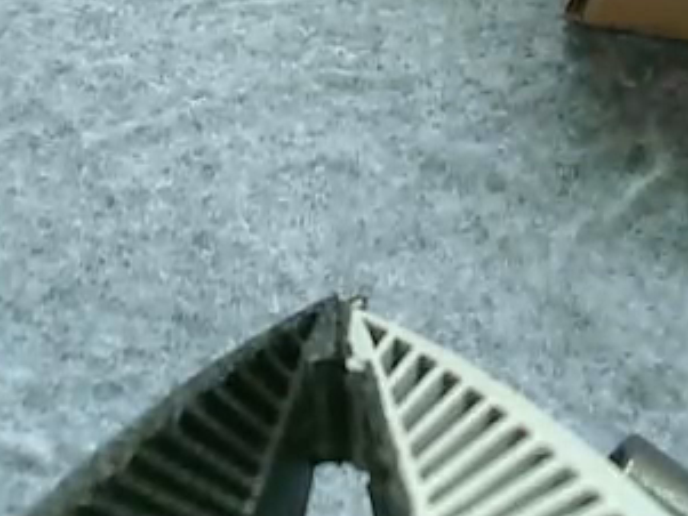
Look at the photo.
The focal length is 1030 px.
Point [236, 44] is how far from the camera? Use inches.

7 in.

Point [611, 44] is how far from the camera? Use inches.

7 in.

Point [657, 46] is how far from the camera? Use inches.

7 in.

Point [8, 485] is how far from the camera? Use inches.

6 in.

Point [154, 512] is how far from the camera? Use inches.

4 in.

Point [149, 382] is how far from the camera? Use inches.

6 in.

